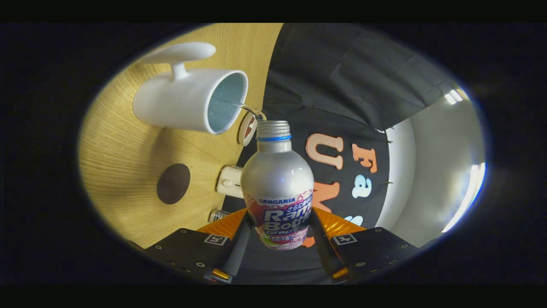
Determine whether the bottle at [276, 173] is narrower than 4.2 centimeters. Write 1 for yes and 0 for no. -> 0
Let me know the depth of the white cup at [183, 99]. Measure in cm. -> ~7.1 centimeters.
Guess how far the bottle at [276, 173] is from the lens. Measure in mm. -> ~97 millimeters.
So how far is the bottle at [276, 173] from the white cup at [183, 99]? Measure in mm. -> ~91 millimeters.
